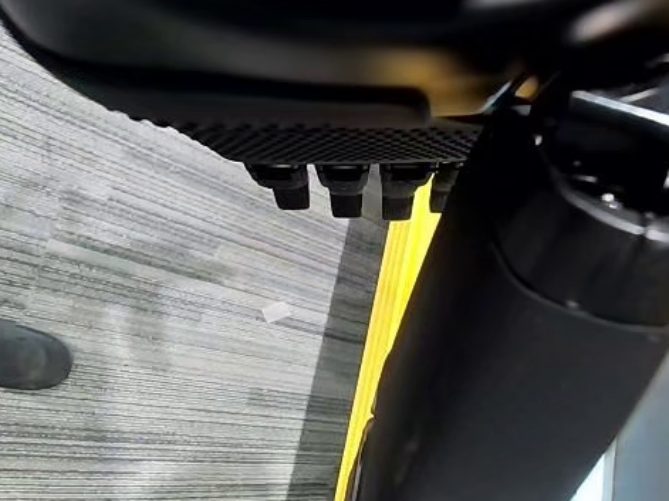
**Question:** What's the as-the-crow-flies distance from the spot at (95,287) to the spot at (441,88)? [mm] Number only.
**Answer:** 611

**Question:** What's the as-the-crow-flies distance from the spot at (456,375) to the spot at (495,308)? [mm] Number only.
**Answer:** 14

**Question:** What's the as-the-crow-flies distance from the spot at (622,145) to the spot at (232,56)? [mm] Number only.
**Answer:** 52

